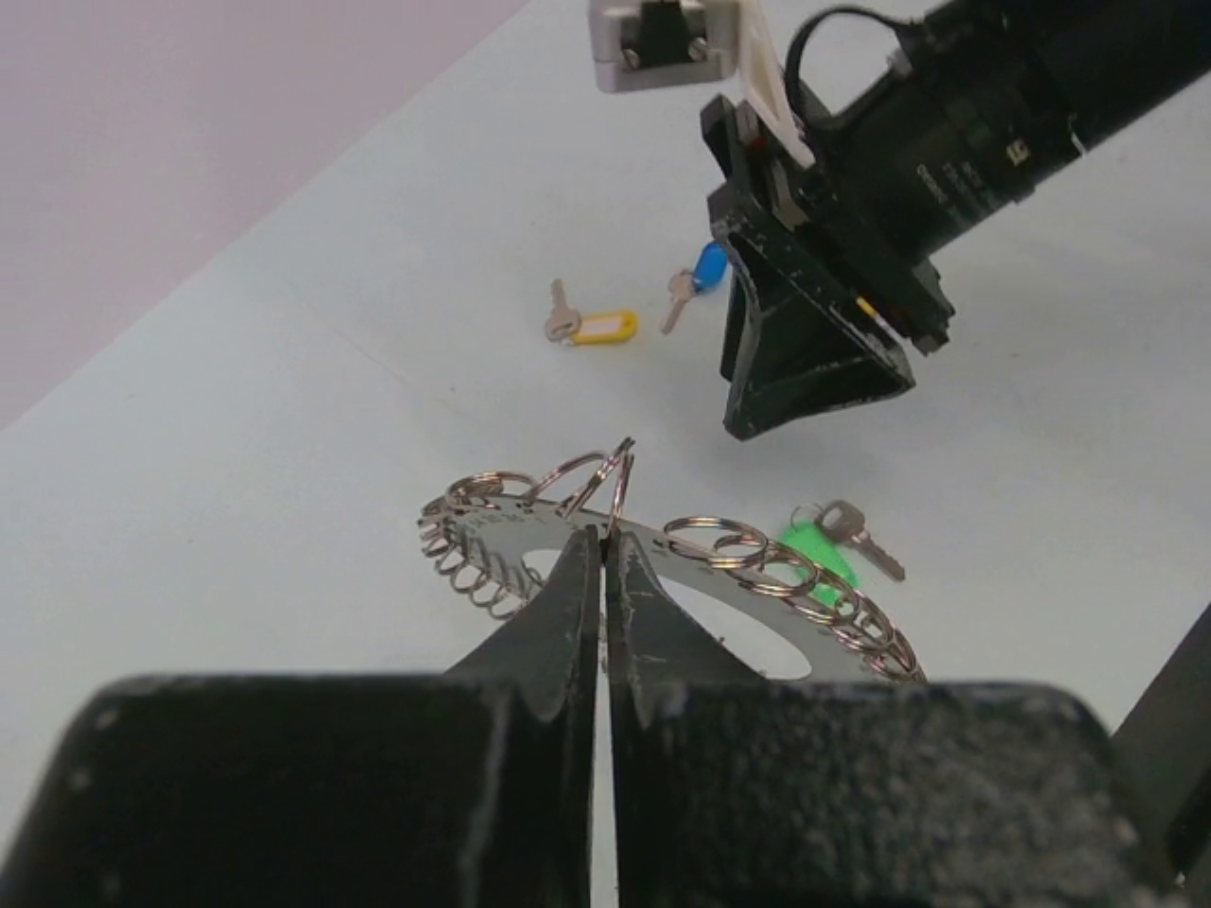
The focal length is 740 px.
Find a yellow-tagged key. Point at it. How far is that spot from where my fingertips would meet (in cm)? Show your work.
Where the fingertips would meet: at (602, 547), depth ≈ 14.9 cm
Yellow-tagged key: at (615, 326), depth ≈ 47.5 cm
Forward = object depth - fingertip depth = 47.5 - 14.9 = 32.6 cm
Right of the fingertips ≈ 0.4 cm
Down from the fingertips ≈ -10.3 cm
Distance = √(forward² + right² + down²) = √(32.6² + 0.4² + (-10.3)²) = 34.2 cm
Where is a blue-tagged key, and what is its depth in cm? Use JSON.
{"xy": [695, 282], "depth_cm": 47.5}
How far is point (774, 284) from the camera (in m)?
0.245
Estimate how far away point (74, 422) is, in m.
0.565
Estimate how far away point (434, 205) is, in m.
0.587
